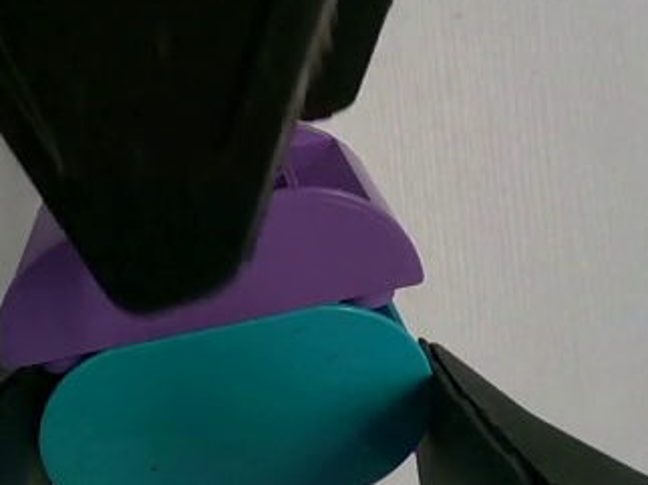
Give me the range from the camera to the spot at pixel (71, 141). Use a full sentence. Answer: The z-distance from the camera to the spot at pixel (71, 141) is 6.5 cm.
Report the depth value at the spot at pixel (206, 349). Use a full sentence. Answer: Seen from the camera, the spot at pixel (206, 349) lies at a depth of 11.5 cm.
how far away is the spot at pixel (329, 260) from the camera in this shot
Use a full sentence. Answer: The depth of the spot at pixel (329, 260) is 11.2 cm.
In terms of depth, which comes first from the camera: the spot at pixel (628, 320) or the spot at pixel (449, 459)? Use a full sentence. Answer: Of the spot at pixel (628, 320) and the spot at pixel (449, 459), the one in front from the camera's view is the spot at pixel (449, 459).
